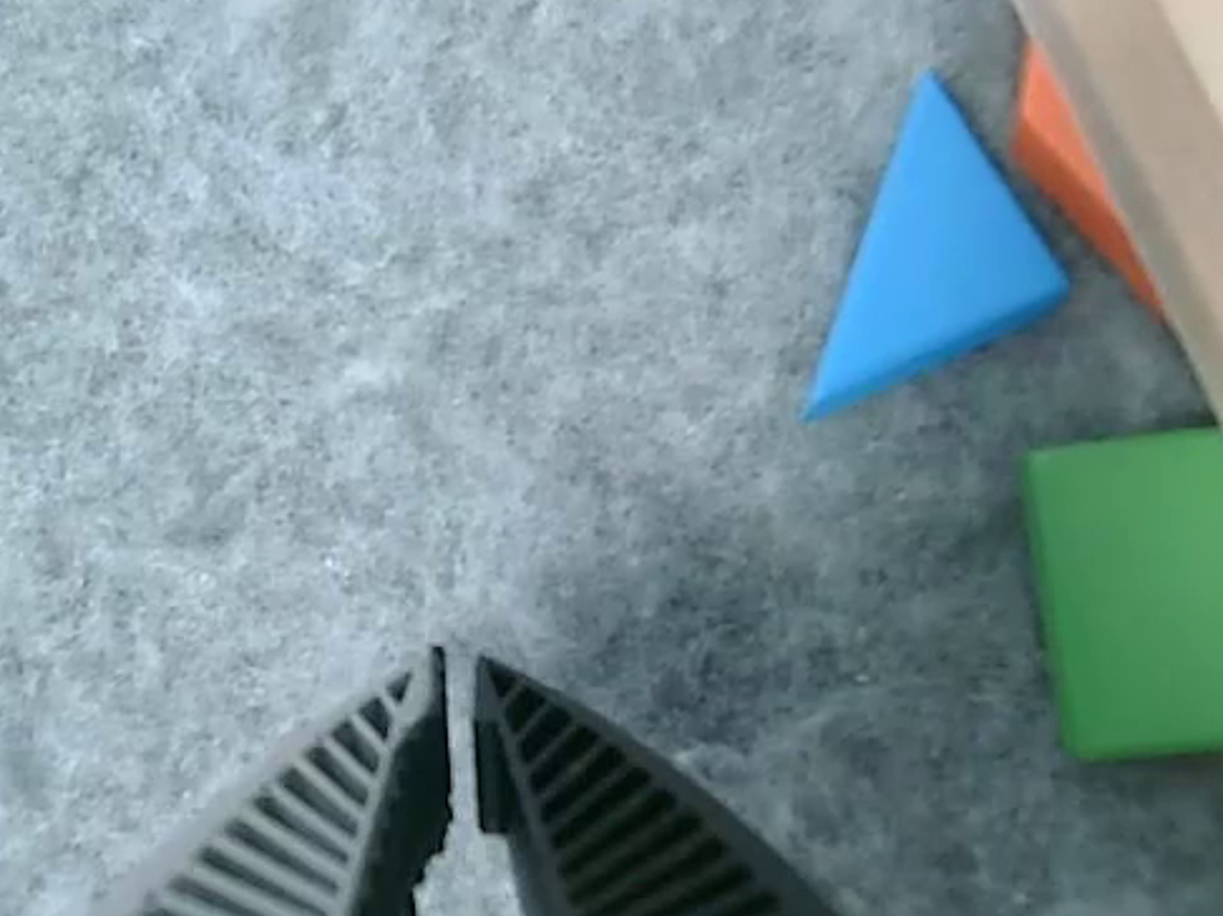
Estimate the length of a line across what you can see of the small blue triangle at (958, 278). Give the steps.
True size ≈ 2.1 cm
Edges: (862, 244), (1047, 310)
Apparent size = √((1047 − 862)² + (310 − 244)²) = 196 px
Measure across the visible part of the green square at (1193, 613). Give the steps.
True size ≈ 3.0 cm
Edges: (1168, 434), (1213, 748)
Apparent size = √((1213 − 1168)² + (748 − 434)²) = 317 px
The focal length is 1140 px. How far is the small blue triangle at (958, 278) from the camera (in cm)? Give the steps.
Depth = focal length × true size / apparent size = 1140 × 2.1 / 196 = 12.2 cm
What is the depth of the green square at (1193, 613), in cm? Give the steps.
Depth = focal length × true size / apparent size = 1140 × 3.0 / 317 = 10.8 cm
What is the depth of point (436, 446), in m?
0.148
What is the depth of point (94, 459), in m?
0.161
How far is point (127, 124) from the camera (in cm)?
16.6
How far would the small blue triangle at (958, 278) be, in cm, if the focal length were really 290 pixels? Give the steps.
Depth = focal length × true size / apparent size = 290 × 2.1 / 196 = 3.1 cm
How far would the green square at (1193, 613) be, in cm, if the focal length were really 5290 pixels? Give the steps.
Depth = focal length × true size / apparent size = 5290 × 3.0 / 317 = 50.1 cm
